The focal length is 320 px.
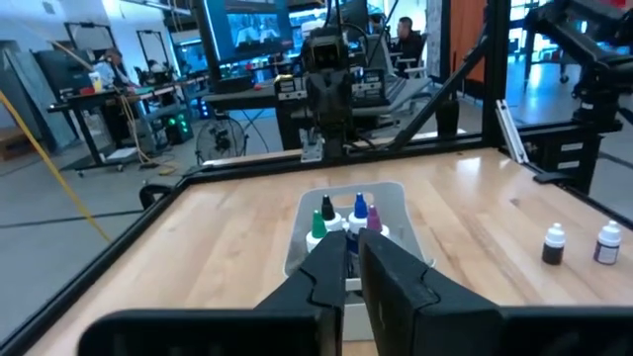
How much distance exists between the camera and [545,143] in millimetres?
736

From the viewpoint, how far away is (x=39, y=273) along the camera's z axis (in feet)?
6.74

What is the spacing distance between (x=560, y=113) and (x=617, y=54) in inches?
120.68

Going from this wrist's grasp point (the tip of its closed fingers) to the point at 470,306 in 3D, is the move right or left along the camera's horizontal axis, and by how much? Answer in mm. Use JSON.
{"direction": "right", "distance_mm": 17}

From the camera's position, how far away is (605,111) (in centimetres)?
70.2

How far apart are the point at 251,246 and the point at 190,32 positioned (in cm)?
529.3

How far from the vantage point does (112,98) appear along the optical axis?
359.9 centimetres

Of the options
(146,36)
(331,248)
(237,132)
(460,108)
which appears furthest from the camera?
(146,36)

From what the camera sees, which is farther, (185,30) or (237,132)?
(185,30)

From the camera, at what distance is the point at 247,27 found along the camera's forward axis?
4.414ft

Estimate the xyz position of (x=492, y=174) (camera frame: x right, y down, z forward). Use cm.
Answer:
(33.5, -1.3, 61.7)

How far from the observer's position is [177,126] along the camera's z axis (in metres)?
4.49

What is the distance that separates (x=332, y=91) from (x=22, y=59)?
18.958ft

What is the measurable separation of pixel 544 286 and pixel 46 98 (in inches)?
237.41

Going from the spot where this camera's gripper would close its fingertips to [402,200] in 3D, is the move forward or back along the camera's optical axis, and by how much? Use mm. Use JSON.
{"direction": "forward", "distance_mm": 317}

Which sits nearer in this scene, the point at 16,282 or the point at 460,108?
the point at 460,108

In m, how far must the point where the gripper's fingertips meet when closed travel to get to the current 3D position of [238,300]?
0.33

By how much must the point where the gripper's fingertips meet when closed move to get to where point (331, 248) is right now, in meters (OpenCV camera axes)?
(-0.007, -0.001, -0.022)

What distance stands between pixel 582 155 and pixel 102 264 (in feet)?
3.26

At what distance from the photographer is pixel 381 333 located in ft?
0.27

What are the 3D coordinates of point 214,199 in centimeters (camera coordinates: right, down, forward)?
(-22.6, 3.8, 69.2)

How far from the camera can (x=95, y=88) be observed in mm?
3560

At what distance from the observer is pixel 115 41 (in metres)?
4.57

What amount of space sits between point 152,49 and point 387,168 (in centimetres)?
512.3

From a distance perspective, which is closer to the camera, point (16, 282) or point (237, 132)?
point (16, 282)

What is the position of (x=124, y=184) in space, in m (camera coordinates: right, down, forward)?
(-2.109, 0.032, 3.445)

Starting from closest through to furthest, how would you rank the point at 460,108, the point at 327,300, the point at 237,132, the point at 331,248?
1. the point at 327,300
2. the point at 331,248
3. the point at 460,108
4. the point at 237,132
